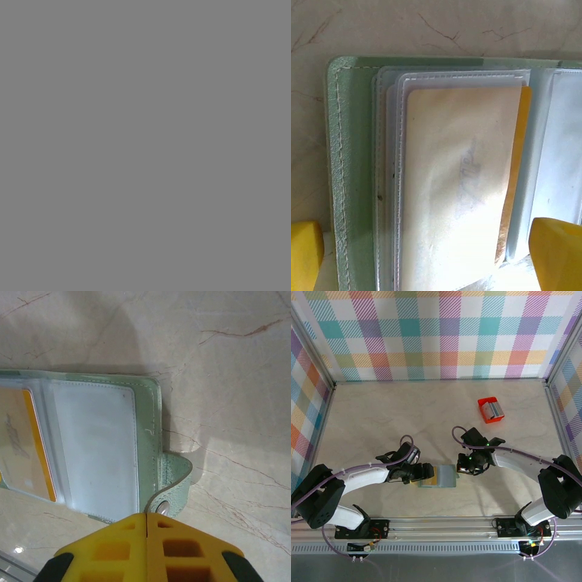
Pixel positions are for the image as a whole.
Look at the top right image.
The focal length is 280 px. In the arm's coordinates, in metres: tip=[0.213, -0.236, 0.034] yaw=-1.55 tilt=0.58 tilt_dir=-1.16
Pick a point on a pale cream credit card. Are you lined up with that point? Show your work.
Pale cream credit card: at (458, 170)
Spot straight below the gripper: (417, 226)
Offset right in the image: about 0.016 m
Offset up in the image: about 0.019 m
Image right, in the arm's axes = (cos(yaw), sin(yaw)) = (cos(-1.55), sin(-1.55)) = (0.021, -1.000)
Image up, in the arm's axes = (-sin(yaw), cos(yaw)) = (1.000, 0.021)
Move = offset right * image right + offset up * image up = 0.016 * (0.021, -1.000) + 0.019 * (1.000, 0.021) = (0.019, -0.016) m
Goal = tip + move = (0.213, -0.236) + (0.019, -0.016) = (0.232, -0.252) m
Distance to move = sqrt(0.019^2 + (-0.016)^2) = 0.025 m
Lined up (within 0.02 m)? 0.025 >= 0.02, so no
